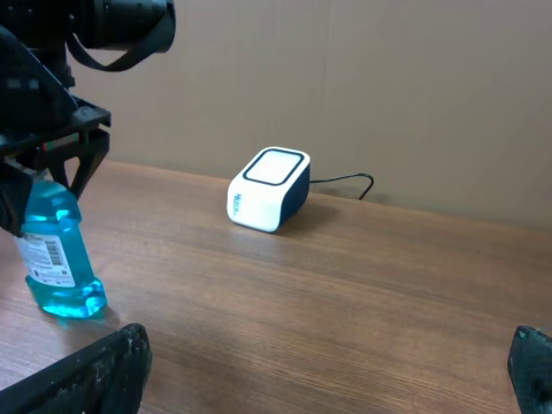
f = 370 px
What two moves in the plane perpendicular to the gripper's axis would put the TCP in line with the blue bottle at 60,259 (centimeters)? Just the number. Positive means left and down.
[+24.0, +10.8]

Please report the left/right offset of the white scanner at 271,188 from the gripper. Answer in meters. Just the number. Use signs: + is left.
+0.084

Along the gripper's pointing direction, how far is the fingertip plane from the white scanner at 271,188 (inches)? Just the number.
16.3

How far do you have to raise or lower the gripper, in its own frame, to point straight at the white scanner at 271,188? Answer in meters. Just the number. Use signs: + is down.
+0.123

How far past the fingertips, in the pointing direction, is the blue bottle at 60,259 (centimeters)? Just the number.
20.5

